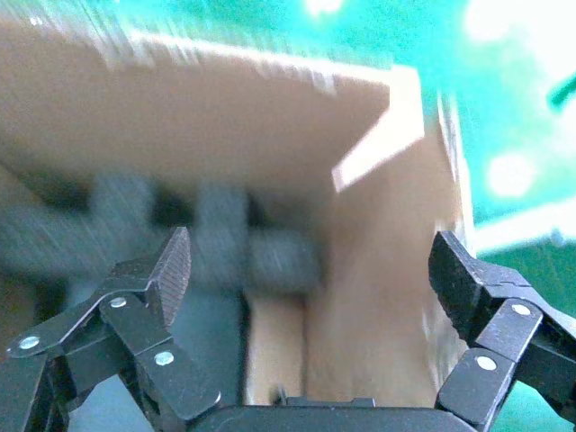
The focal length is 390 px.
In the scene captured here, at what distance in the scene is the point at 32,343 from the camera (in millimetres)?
87

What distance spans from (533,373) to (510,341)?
0.019 m

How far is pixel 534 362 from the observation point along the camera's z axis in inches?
3.82

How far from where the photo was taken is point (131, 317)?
9.5 centimetres

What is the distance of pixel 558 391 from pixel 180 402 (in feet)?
0.297

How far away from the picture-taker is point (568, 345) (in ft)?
0.310

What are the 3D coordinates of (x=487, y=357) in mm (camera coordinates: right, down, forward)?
(43, 30, 83)

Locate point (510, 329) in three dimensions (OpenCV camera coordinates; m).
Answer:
(0.053, 0.027, 0.093)

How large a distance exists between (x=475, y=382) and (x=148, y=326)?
72 millimetres

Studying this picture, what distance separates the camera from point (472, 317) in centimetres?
11.7

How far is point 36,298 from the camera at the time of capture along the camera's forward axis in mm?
309

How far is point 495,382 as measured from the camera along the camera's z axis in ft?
0.252

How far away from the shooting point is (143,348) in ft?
0.277

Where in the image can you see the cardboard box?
[274, 346]
